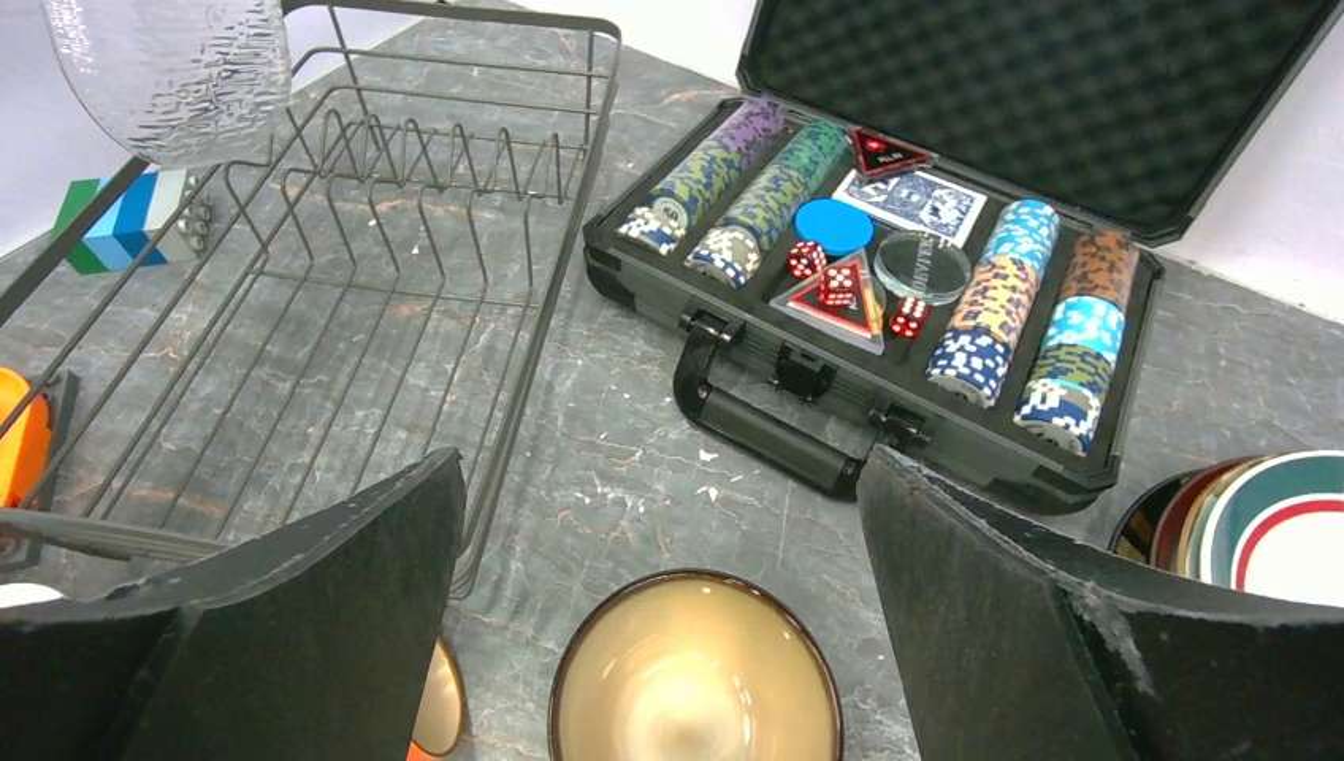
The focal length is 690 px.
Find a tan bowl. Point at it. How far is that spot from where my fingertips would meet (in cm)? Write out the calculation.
Where the fingertips would meet: pixel (661, 460), depth ≈ 15.0 cm
Tan bowl: pixel (693, 677), depth ≈ 30.6 cm
Forward = object depth - fingertip depth = 30.6 - 15.0 = 15.6 cm
Right of the fingertips ≈ 1.3 cm
Down from the fingertips ≈ 11.5 cm
Distance = sqrt(forward^2 + right^2 + down^2) = sqrt(15.6^2 + 1.3^2 + 11.5^2) = 19.4 cm
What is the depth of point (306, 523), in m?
0.100
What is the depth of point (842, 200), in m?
0.460
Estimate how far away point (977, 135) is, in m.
0.490
